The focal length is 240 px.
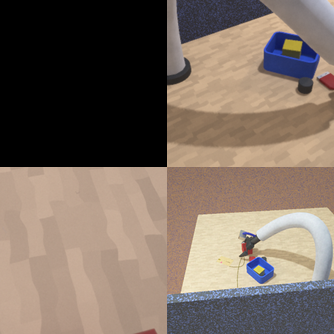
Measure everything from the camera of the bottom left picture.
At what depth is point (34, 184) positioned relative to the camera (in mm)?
156

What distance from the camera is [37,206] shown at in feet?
0.491

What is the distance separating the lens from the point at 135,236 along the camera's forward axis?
15.3 cm

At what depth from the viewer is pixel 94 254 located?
0.468 feet

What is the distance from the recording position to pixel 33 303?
0.407 feet

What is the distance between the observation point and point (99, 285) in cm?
13.5

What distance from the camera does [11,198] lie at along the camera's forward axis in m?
0.149

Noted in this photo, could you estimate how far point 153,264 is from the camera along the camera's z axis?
0.481 ft

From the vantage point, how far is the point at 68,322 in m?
0.124
